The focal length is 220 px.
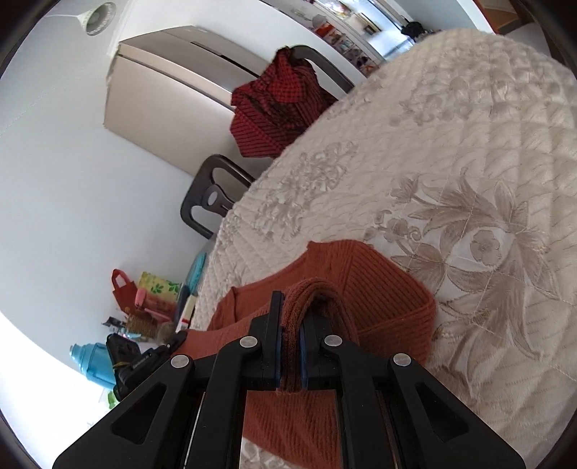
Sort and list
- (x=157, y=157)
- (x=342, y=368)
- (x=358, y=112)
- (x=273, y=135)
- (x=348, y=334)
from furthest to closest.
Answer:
(x=157, y=157)
(x=273, y=135)
(x=358, y=112)
(x=348, y=334)
(x=342, y=368)

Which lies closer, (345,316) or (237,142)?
(345,316)

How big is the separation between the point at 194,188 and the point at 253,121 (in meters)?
0.364

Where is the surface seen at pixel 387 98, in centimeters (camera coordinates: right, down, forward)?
(13.9, -19.8, 23.5)

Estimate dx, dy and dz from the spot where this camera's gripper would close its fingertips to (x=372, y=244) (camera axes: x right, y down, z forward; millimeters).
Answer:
(67, -35, 39)

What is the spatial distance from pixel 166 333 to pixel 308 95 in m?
0.846

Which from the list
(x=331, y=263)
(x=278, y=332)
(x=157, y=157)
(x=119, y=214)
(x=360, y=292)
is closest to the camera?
(x=278, y=332)

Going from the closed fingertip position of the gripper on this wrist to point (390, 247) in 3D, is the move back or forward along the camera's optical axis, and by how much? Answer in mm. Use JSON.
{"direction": "forward", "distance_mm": 22}

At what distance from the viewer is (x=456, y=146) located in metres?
0.126

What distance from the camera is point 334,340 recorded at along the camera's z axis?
0.261 feet

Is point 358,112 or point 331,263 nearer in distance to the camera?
point 331,263

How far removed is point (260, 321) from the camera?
0.314ft

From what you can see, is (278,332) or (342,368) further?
(278,332)

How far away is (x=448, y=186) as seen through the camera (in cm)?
12.4

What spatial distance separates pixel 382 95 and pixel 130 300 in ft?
3.404

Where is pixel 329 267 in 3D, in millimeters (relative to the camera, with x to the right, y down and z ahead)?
(35, 20, 179)

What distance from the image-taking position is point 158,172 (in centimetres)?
109.4

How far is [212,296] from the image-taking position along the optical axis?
46.7 cm

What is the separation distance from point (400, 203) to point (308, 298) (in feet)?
0.371

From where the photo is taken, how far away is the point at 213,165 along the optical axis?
2.514 feet

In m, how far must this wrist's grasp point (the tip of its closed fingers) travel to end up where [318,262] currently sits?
0.072

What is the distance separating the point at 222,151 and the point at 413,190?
3.620 feet

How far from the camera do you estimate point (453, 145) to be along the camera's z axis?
128 mm

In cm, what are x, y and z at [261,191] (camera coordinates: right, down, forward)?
(-5.7, -12.0, 50.5)

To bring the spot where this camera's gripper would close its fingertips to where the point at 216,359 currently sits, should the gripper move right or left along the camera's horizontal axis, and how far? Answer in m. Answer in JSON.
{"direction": "left", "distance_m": 0.025}

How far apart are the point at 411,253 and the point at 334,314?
6.8cm

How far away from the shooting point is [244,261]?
0.395m
